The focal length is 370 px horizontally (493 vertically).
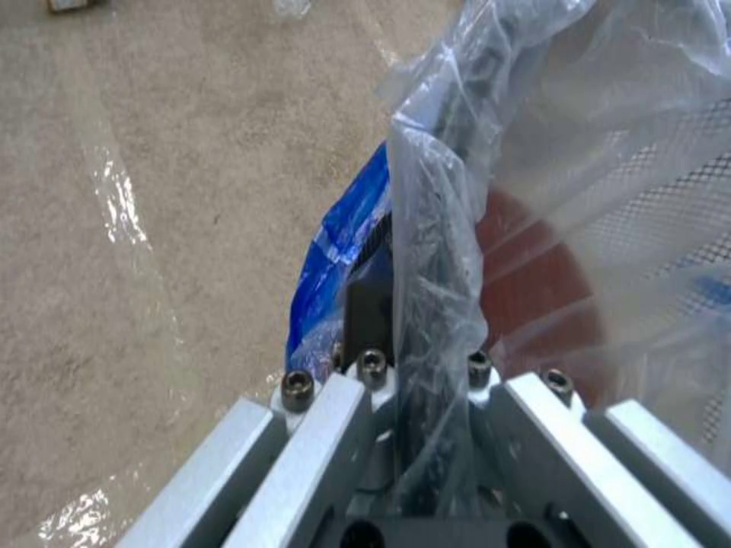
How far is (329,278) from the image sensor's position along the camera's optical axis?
5.32 inches

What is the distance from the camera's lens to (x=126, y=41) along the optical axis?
1.940ft

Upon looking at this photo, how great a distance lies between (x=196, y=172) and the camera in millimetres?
536

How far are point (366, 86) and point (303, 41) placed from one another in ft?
0.45

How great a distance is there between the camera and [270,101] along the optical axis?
2.075 feet

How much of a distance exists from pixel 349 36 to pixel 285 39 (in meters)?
0.14

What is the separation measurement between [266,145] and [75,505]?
1.370 ft

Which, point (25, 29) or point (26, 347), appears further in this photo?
point (25, 29)

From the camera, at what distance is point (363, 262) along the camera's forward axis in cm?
12.8

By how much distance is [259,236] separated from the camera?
527mm

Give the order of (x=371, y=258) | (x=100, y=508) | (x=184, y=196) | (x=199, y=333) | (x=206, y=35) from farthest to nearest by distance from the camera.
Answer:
(x=206, y=35) → (x=184, y=196) → (x=199, y=333) → (x=100, y=508) → (x=371, y=258)

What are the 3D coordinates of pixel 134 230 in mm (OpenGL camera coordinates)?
(-300, 40, -476)

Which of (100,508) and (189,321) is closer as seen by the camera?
(100,508)

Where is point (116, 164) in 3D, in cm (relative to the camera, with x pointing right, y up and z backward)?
(-34.3, 11.1, -50.4)

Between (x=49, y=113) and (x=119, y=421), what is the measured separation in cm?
34.8

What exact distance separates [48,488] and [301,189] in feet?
1.30

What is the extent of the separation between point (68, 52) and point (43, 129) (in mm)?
119

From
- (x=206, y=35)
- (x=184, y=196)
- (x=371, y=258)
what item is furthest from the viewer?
(x=206, y=35)

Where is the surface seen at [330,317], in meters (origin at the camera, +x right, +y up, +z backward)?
(-0.013, -0.012, -0.132)

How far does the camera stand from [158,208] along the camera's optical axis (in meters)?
0.50

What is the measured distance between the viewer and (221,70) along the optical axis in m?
0.63

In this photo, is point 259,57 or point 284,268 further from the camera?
point 259,57

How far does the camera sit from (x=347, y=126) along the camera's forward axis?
665mm
